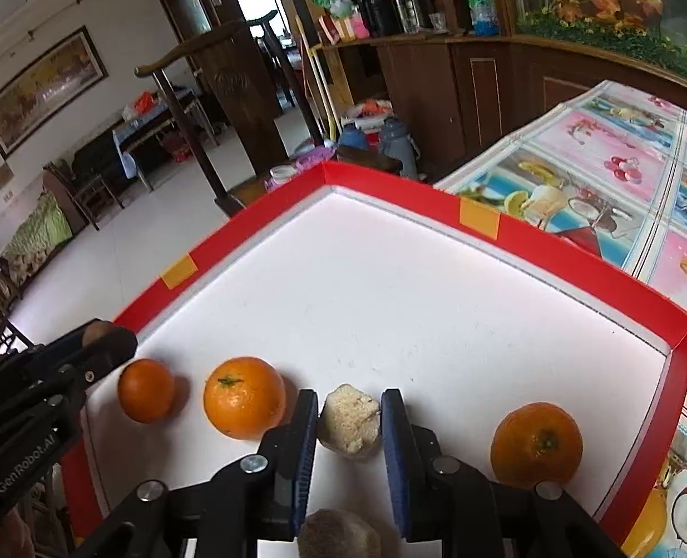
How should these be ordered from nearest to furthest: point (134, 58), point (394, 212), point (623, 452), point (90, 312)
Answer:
1. point (623, 452)
2. point (394, 212)
3. point (90, 312)
4. point (134, 58)

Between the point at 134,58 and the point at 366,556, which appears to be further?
the point at 134,58

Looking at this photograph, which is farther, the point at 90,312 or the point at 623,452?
the point at 90,312

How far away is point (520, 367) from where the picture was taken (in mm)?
129

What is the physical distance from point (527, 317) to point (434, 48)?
140.5 cm

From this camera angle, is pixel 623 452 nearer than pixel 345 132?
Yes

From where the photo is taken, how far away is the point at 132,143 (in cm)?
277.5

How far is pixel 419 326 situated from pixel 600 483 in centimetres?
11.0

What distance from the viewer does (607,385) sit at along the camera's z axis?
0.359 feet

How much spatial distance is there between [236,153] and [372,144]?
1.863 metres

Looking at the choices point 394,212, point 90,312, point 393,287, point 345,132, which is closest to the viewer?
point 393,287

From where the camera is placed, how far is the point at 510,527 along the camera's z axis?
55 millimetres

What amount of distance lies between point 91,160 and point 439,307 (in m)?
4.627

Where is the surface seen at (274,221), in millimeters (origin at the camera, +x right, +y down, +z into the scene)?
(-51, -43, 249)

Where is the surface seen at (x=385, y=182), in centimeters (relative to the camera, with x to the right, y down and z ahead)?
(2.7, -6.3, 21.8)

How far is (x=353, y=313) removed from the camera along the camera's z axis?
174 millimetres

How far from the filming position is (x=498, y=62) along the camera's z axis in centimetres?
106.3

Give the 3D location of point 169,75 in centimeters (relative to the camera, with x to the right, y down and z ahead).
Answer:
(-245.5, -298.4, 382.8)

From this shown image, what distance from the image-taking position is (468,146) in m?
1.393

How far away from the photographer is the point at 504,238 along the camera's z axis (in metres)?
0.165

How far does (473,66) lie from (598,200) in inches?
49.37

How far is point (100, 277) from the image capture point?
2139mm
